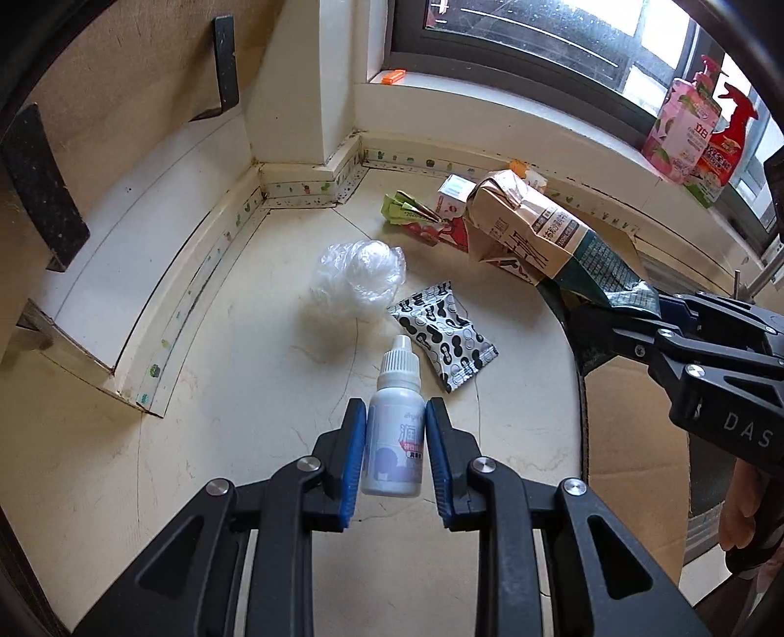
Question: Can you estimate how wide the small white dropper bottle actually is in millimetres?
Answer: It measures about 22 mm.

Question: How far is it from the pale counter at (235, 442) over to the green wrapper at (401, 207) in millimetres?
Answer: ~228 mm

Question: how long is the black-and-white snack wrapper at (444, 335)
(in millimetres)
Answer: I make the black-and-white snack wrapper at (444, 335) about 75 mm.

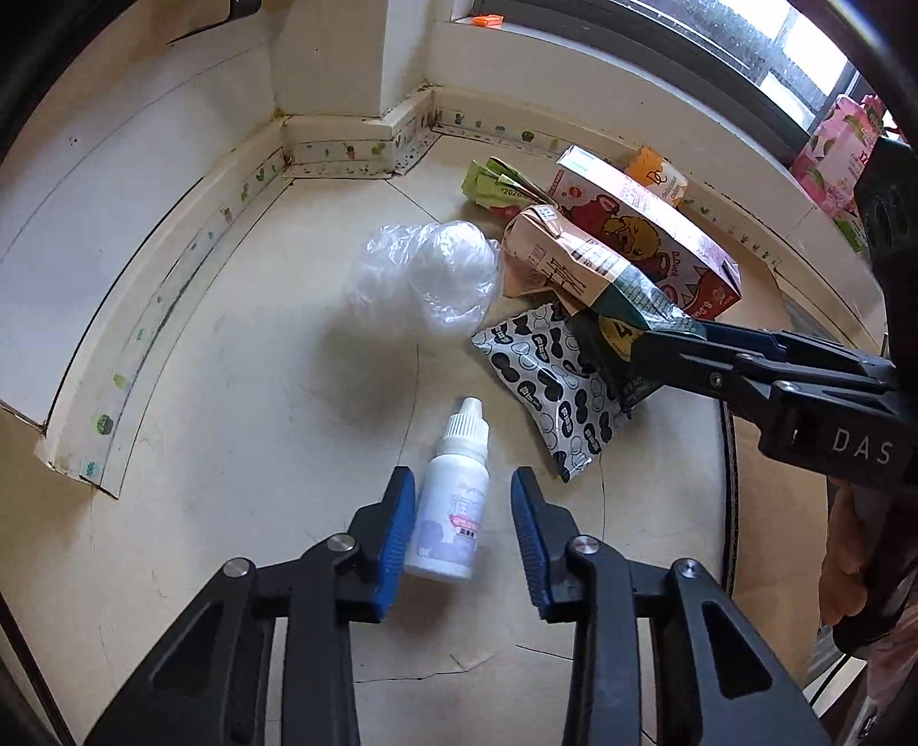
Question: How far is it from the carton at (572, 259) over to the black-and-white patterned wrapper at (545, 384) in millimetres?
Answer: ~57 mm

